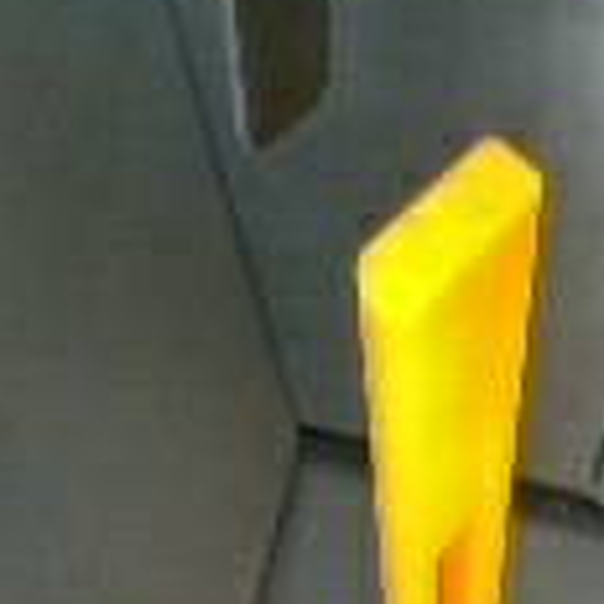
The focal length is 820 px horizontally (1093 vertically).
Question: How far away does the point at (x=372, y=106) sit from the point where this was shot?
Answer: ~29.4 cm

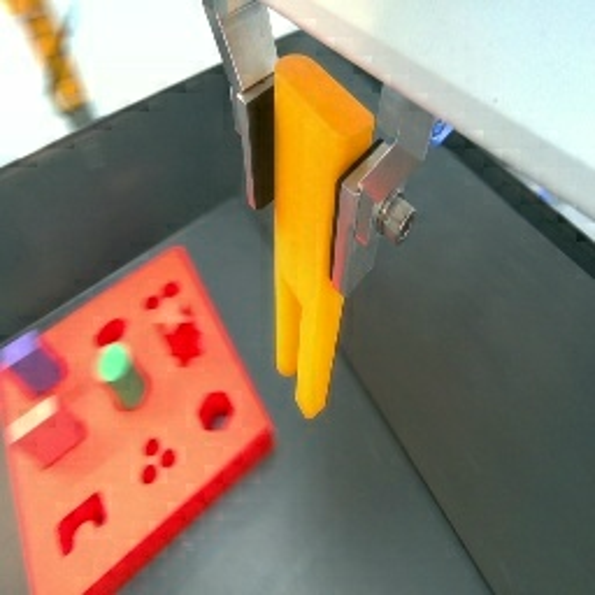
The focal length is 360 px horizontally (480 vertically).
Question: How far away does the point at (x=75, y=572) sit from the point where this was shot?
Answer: ~31.4 cm

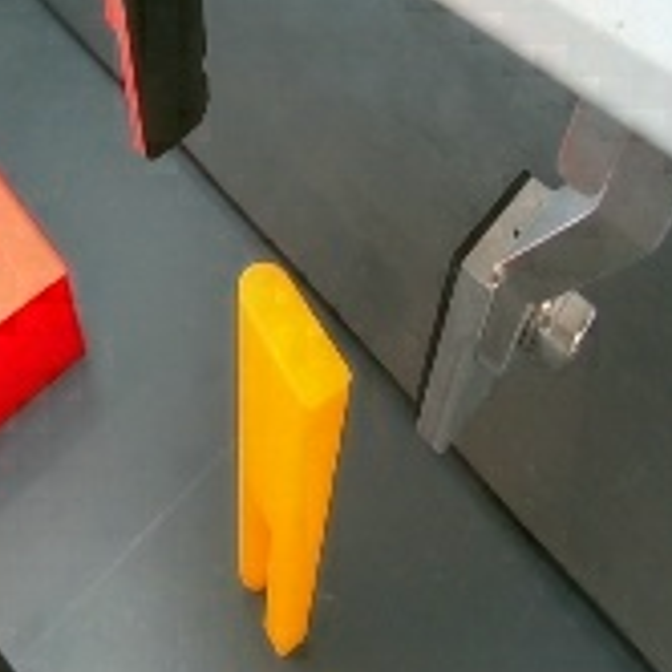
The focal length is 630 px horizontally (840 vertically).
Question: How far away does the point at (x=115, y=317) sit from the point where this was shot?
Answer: ~35.3 cm

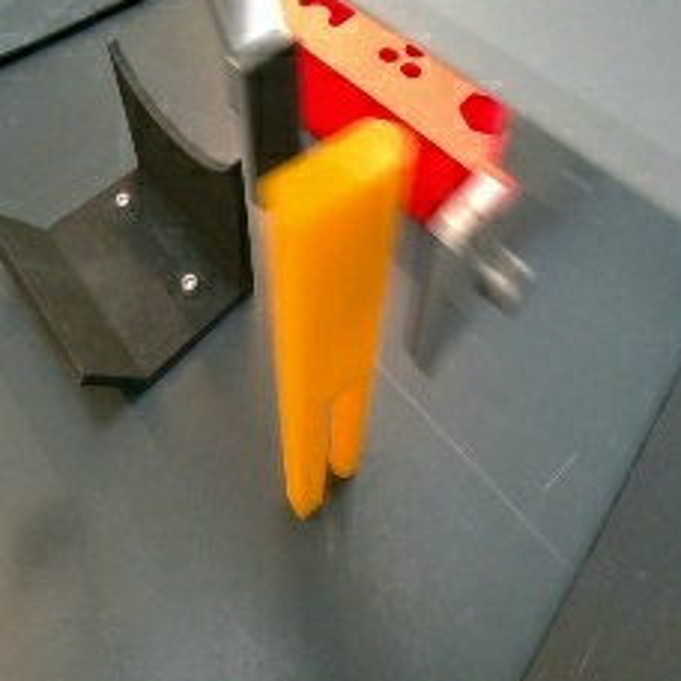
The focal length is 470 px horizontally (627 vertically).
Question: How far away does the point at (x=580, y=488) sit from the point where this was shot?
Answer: ~24.7 cm

